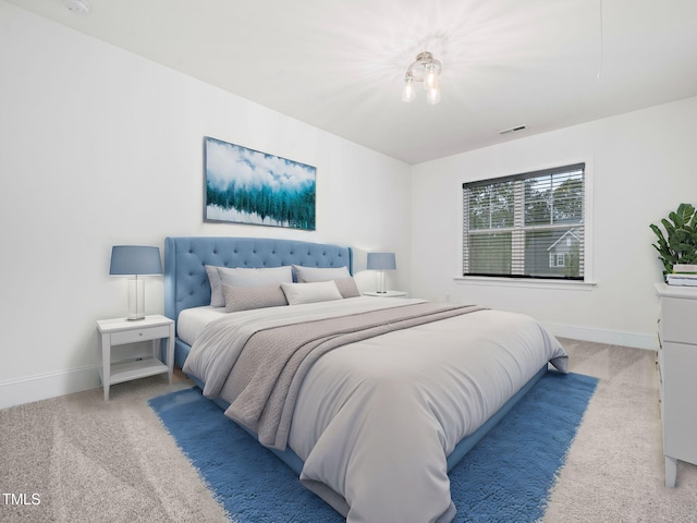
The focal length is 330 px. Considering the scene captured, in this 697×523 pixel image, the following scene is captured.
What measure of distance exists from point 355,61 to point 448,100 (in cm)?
115

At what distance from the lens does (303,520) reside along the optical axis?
1.23 m

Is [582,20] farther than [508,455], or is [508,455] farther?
[582,20]

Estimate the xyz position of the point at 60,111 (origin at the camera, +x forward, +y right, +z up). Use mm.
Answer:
(2359, -2083, 1083)

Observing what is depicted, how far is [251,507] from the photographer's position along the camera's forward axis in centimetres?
129

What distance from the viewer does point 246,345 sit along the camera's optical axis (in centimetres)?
186

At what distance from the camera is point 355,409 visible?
1.22 metres

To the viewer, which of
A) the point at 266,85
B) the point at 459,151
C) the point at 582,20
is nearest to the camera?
the point at 582,20

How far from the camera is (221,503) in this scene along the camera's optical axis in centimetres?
131

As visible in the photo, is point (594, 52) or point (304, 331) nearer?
point (304, 331)

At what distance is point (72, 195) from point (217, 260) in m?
1.16

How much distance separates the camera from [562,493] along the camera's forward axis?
139 cm

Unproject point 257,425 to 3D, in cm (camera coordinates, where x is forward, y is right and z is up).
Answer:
(157, -44, -79)

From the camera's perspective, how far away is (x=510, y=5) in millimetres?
2102

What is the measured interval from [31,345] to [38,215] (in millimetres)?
906

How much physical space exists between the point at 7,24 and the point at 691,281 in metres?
4.34

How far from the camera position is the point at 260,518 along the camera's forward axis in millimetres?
1232

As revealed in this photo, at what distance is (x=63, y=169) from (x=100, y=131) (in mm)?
403

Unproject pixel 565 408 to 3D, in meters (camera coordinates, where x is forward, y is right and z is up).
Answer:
(2.17, 1.45, -0.97)

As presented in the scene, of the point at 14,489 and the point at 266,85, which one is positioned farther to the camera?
the point at 266,85

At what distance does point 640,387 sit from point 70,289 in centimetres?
438

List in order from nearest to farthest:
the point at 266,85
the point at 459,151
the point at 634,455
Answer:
the point at 634,455 < the point at 266,85 < the point at 459,151

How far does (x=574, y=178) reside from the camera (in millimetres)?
4016
